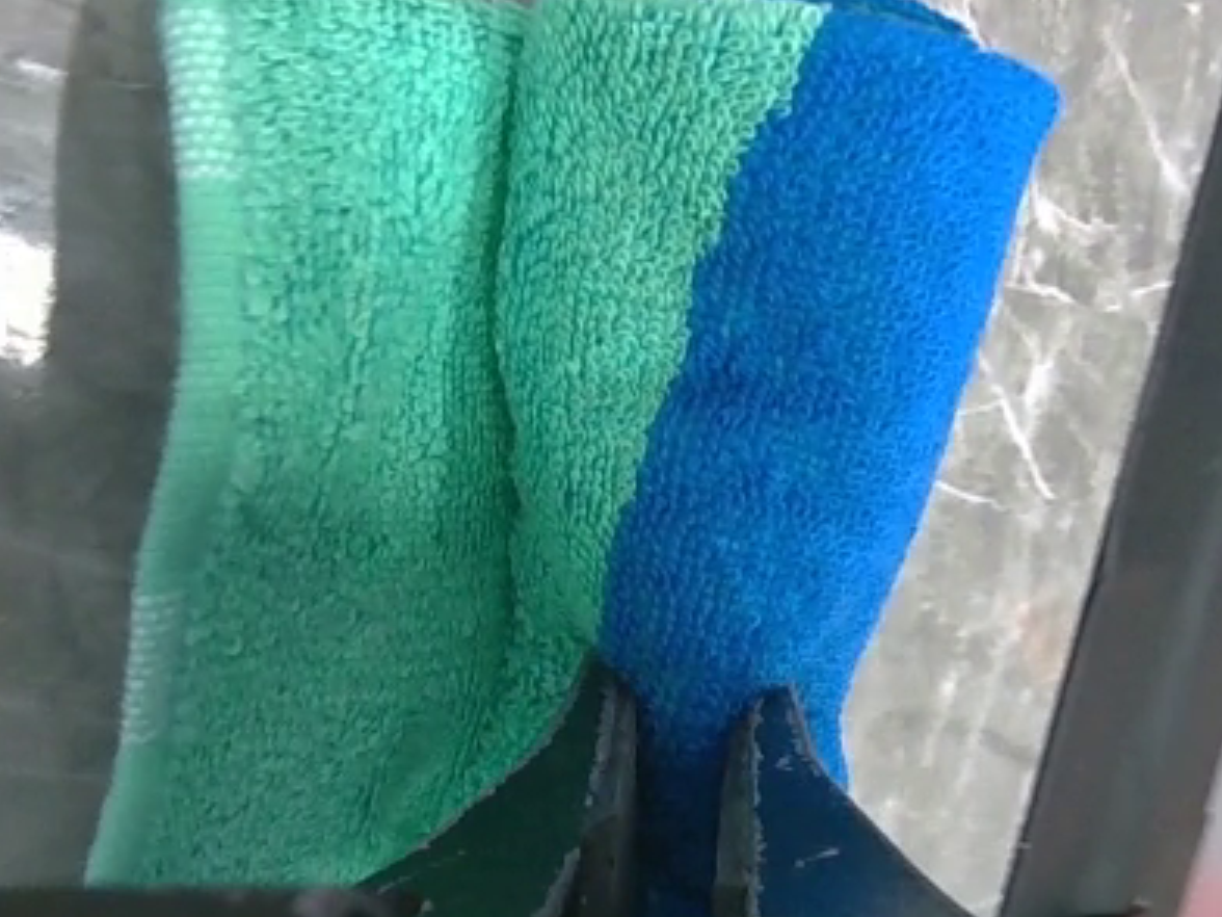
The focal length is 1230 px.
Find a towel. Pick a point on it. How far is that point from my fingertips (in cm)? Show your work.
Where the fingertips would meet: at (701, 686), depth ≈ 14.9 cm
Towel: at (606, 285), depth ≈ 11.9 cm
Ahead = object depth − fingertip depth = 11.9 − 14.9 = -3.0 cm
Right of the fingertips ≈ -0.8 cm
Down from the fingertips ≈ -4.3 cm
Distance = √(ahead² + right² + down²) = √((-3.0)² + (-0.8)² + (-4.3)²) = 5.3 cm
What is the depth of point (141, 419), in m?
0.12
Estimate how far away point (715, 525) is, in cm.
12.3
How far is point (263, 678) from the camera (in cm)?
12.2
